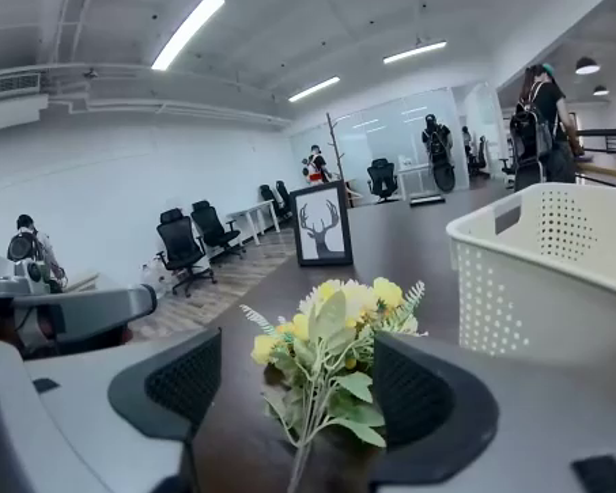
<question>Pick the nearer of point 208,147 and the flowers near 331,347.
a. the flowers near 331,347
b. point 208,147</question>
<answer>a. the flowers near 331,347</answer>
<question>Pick the nearer of point 246,159 and point 214,288.
a. point 246,159
b. point 214,288</question>
<answer>b. point 214,288</answer>
<question>Pick the nearer of point 336,69 and point 176,64.
a. point 336,69
b. point 176,64</question>
<answer>b. point 176,64</answer>
<question>Checking: how far is point 207,207 from my camera right now?
a. 3.5 meters
b. 6.5 meters
c. 1.9 meters
d. 11.9 meters</question>
<answer>a. 3.5 meters</answer>
<question>What's the distance from my viewpoint to point 223,141?
a. 2.0 meters
b. 3.9 meters
c. 0.5 meters
d. 1.0 meters</question>
<answer>b. 3.9 meters</answer>
